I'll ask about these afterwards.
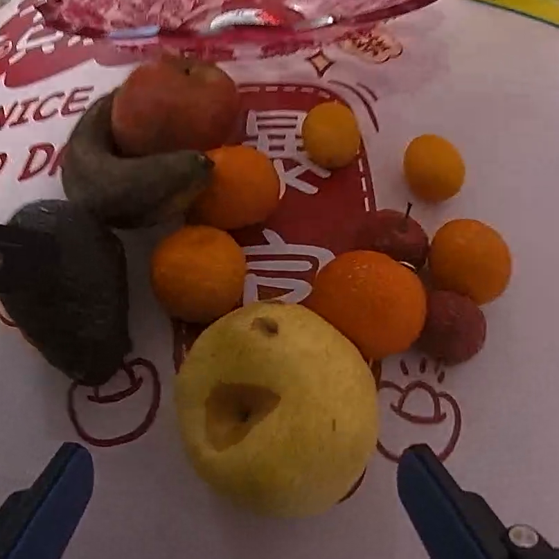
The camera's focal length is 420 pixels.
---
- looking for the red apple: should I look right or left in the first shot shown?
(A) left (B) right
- A
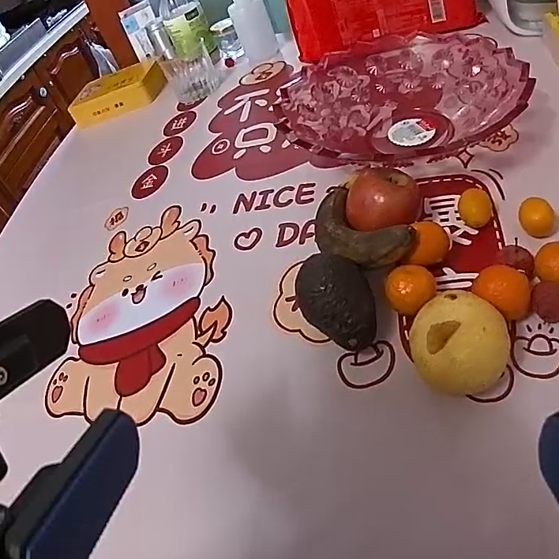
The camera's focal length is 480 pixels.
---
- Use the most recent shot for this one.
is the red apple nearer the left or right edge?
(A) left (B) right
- B
